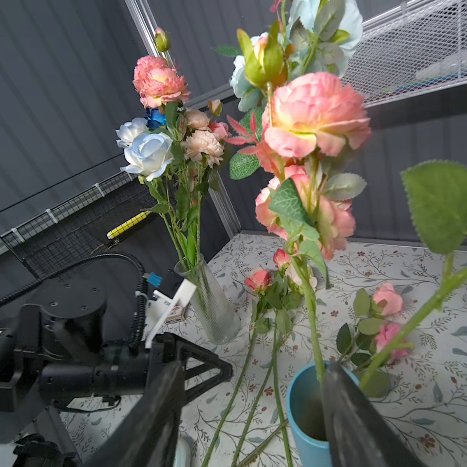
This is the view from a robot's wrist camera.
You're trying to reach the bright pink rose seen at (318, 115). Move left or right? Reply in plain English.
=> The lateral correction needed for the bright pink rose seen at (318, 115) is to the right.
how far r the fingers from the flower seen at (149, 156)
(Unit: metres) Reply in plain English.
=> Measured at the fingertips, my distance to the flower seen at (149, 156) is 0.355 m.
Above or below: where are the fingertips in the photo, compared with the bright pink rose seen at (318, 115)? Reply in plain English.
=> The fingertips appear below the bright pink rose seen at (318, 115) in the photo.
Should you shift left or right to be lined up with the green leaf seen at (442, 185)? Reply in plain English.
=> The green leaf seen at (442, 185) is positioned to the gripper's right.
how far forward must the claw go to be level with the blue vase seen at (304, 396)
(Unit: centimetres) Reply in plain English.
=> In the gripper's forward direction, the gap from the tips to the blue vase seen at (304, 396) measures 9.6 cm.
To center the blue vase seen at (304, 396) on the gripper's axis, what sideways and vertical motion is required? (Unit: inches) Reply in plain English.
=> To line the gripper up with the blue vase seen at (304, 396) in its own frame, it should move 2.0 in right and 6.5 in down.
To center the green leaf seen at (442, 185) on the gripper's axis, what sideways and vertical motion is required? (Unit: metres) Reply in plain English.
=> Aligning the claw with the green leaf seen at (442, 185) in the end effector's frame takes 0.080 m right and 0.053 m up.
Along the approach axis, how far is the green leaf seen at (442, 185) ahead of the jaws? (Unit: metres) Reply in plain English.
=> The gripper's remaining advance to be level with the green leaf seen at (442, 185) is 0.041 m.
